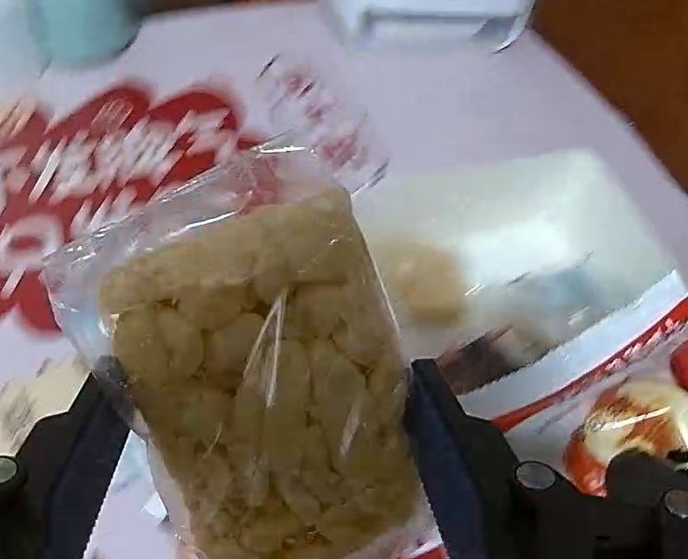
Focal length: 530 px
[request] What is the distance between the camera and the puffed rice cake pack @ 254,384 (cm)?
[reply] Estimated at 10.2 cm.
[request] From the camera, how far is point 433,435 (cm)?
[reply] The depth is 10.0 cm.
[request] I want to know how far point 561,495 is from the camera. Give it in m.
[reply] 0.075 m, roughly.
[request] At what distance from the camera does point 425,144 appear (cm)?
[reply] 52.9 cm.
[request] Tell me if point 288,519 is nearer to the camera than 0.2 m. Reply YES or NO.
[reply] YES.
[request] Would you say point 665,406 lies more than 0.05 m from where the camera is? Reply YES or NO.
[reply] YES.
